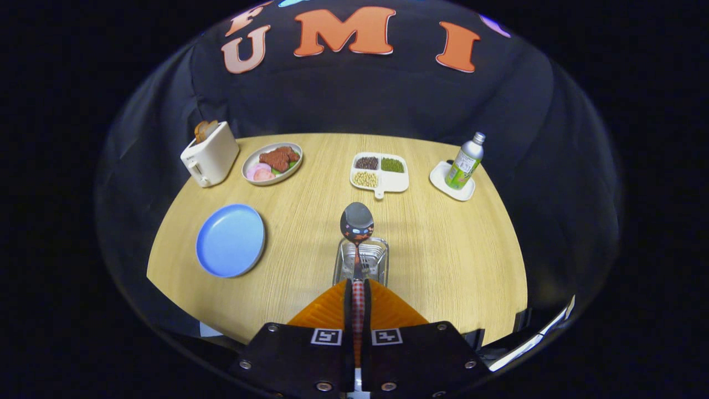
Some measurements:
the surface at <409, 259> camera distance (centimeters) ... 32.3
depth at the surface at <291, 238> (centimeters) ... 35.7
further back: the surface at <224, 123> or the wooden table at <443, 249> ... surface at <224, 123>
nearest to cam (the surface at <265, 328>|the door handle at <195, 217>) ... door handle not visible
